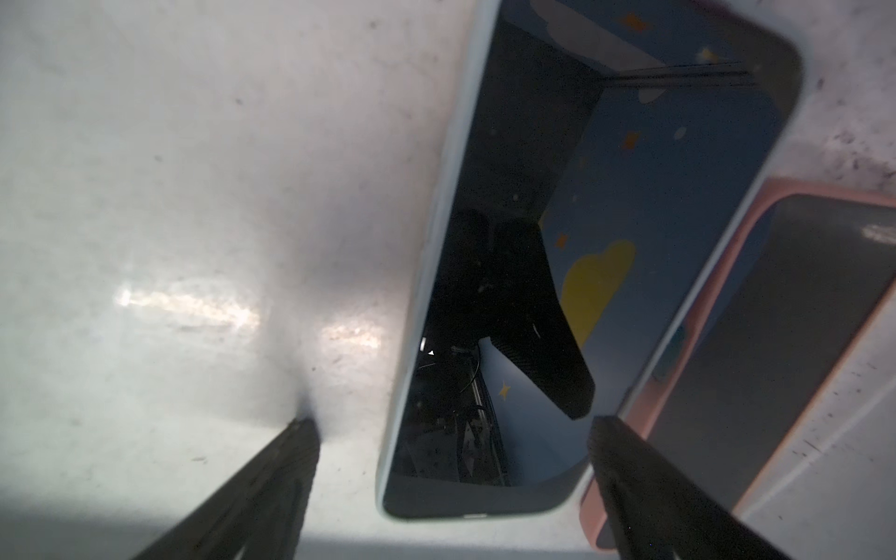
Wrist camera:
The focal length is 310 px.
Query: The phone at pixel (x=626, y=106) is the target. How far do I shift sideways and vertically to align in centimetres?
Result: right: 4.0, up: 8.6
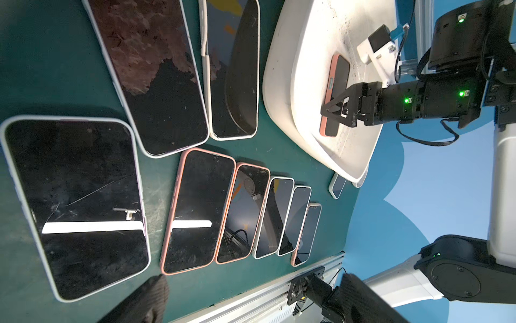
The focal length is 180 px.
Query: The top phone at pixel (x=140, y=28) is the target. How far do I shift sideways and vertically to align in centimetres?
Result: left: 9.4, up: 12.2
